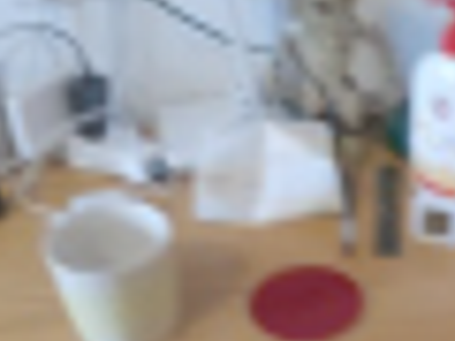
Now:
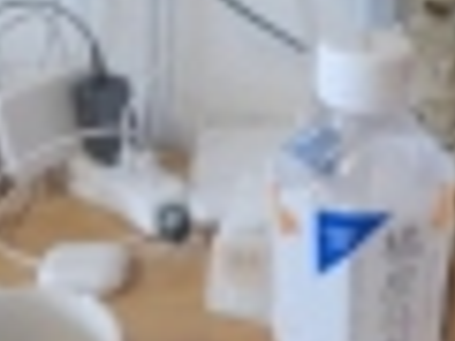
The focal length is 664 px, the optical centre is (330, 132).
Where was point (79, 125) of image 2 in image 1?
[74, 113]
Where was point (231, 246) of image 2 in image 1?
[210, 172]
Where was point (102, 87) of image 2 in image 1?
[89, 83]
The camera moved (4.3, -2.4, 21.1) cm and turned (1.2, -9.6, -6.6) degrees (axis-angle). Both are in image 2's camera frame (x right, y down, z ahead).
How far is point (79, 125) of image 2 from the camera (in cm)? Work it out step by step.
In image 1: (74, 113)
Lens distortion: too large to triangulate
Estimated depth ≈ 49.5 cm
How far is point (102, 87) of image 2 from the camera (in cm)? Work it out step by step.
In image 1: (89, 83)
Lens distortion: too large to triangulate
Estimated depth ≈ 47.8 cm
